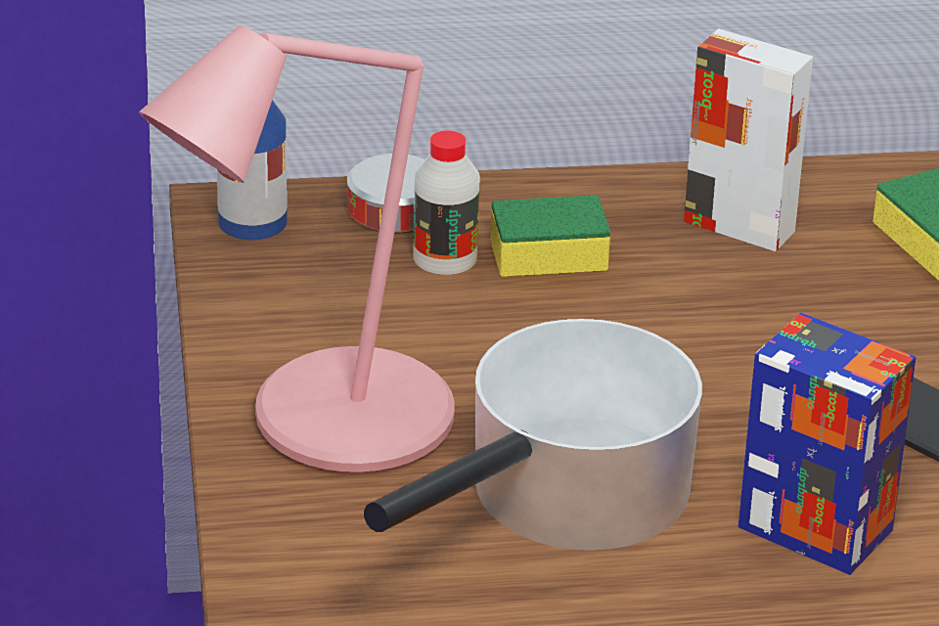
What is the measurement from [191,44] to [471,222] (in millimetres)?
490

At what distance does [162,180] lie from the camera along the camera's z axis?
9.655ft

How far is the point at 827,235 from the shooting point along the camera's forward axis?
2.582m

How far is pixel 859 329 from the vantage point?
2.461 metres

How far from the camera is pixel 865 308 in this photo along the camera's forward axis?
248.7 cm

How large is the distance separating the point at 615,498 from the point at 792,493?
13.1 centimetres

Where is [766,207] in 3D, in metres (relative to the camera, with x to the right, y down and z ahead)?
(0.254, -0.090, 2.539)

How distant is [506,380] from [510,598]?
20.2 cm

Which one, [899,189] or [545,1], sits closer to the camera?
[899,189]

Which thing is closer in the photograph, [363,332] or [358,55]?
[358,55]

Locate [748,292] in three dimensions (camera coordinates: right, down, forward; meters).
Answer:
(0.236, -0.017, 2.502)

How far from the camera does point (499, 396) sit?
7.503 feet

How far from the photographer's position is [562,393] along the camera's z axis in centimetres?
232.4

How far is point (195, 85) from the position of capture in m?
2.045

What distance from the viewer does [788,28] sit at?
115.64 inches

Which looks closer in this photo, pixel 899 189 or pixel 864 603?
pixel 864 603

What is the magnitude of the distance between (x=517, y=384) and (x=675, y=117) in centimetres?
74.4
